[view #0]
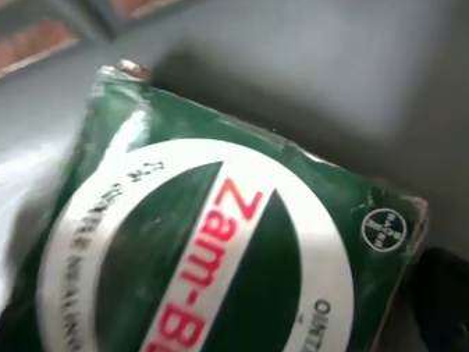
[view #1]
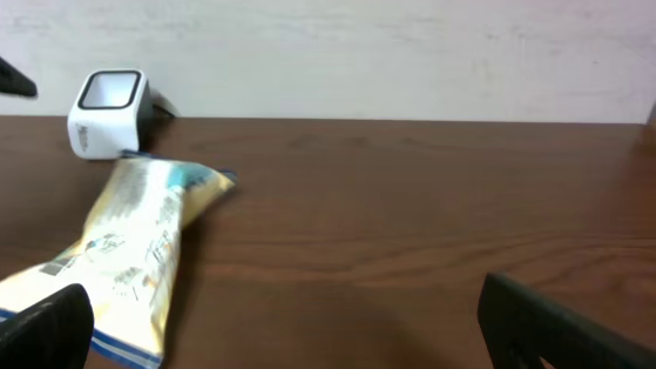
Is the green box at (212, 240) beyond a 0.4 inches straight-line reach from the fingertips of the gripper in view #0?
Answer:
yes
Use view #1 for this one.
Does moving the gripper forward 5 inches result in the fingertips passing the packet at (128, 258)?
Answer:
no
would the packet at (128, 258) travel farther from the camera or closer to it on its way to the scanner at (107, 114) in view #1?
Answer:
farther
